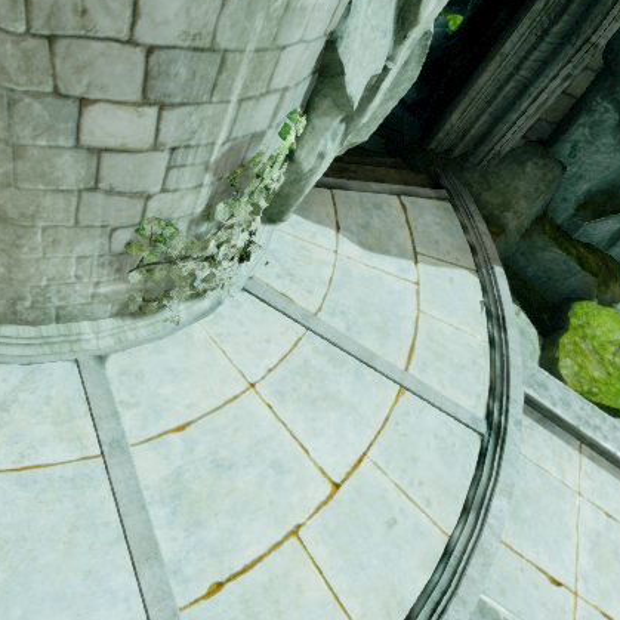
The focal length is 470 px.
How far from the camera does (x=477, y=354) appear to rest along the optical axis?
7155 mm

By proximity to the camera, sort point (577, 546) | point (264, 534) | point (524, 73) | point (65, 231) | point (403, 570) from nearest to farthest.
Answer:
1. point (65, 231)
2. point (264, 534)
3. point (403, 570)
4. point (577, 546)
5. point (524, 73)

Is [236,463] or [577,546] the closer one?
[236,463]

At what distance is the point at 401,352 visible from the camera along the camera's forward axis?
21.5 ft

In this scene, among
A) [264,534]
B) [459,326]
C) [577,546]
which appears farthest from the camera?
[459,326]

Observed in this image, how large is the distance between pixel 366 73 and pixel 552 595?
6.08 m

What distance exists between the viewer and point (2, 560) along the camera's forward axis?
12.2ft

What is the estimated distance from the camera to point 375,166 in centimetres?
899

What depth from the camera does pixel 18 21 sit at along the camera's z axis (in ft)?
7.40

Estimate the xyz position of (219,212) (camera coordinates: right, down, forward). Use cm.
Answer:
(-82, -89, 422)

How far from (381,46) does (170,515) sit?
4.82 m

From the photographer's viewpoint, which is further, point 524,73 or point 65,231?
point 524,73

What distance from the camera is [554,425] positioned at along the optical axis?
7133 mm

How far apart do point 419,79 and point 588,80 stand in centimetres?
581

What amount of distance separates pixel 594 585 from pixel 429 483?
2.42 meters

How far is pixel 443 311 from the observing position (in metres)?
7.36

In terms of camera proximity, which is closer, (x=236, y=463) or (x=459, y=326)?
(x=236, y=463)

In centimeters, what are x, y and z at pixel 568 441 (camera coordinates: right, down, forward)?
(377, 191, 708)

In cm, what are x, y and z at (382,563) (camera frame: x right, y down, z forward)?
(73, 255, 493)

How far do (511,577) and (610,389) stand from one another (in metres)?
4.74

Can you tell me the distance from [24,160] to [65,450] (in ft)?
8.59

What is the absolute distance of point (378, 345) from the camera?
21.2 ft

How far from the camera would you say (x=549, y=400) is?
704cm
